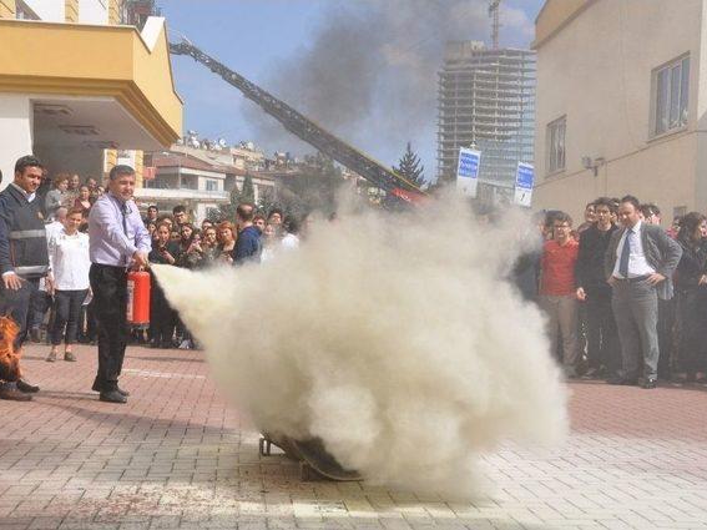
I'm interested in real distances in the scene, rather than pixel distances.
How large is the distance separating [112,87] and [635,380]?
1039 centimetres

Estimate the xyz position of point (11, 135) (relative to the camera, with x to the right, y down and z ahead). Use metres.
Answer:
(-5.86, -2.23, 17.11)

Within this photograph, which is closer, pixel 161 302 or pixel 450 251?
pixel 450 251

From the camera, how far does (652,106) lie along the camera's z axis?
21453mm

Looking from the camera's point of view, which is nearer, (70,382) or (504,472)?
(504,472)

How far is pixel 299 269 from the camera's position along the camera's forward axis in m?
5.47

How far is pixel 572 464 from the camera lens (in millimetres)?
6646

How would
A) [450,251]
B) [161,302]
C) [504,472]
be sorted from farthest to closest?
[161,302] → [504,472] → [450,251]

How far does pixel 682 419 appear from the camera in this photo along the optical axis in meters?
9.11

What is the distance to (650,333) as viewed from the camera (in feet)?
38.0

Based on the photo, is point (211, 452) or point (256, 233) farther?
point (256, 233)

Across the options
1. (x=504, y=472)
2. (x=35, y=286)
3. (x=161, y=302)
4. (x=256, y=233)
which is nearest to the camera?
(x=504, y=472)

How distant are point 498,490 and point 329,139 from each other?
8.31 feet

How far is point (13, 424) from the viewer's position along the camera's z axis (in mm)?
7437

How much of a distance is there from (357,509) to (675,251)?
752cm

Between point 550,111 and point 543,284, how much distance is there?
10.4 meters

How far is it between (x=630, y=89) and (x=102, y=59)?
11.4m

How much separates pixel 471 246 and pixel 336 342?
2.88 feet

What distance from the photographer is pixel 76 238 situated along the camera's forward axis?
12.5 m

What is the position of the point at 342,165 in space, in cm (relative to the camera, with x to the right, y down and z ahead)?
(-7, -61, 617)

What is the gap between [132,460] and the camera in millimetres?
6250

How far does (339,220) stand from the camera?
17.8ft

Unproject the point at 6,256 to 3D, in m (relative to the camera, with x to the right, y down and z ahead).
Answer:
(-2.93, -0.07, 8.43)
